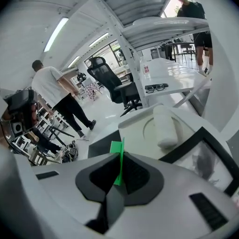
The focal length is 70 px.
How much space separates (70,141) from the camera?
179.8 cm

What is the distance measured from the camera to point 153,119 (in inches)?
5.94

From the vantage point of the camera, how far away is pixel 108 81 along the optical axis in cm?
97.1

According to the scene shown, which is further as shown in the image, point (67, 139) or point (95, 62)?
point (67, 139)

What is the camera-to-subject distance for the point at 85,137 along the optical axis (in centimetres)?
162.1

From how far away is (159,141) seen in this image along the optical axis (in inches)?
3.93

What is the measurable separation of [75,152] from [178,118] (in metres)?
1.791

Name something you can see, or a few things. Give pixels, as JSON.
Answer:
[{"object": "dark container", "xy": [99, 143]}, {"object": "green package", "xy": [116, 147]}]

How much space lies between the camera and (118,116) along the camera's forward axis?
5.268 ft

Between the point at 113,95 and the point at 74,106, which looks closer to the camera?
the point at 113,95

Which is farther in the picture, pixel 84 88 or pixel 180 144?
pixel 84 88

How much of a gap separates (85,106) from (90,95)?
67.8 cm

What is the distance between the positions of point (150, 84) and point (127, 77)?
4.957 ft

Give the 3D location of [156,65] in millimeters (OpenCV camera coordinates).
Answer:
(613, -910, 908)

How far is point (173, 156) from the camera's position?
0.267ft

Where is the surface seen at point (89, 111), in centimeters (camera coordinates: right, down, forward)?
(-113.9, -29.3, 258.4)

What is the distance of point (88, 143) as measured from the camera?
142.0cm
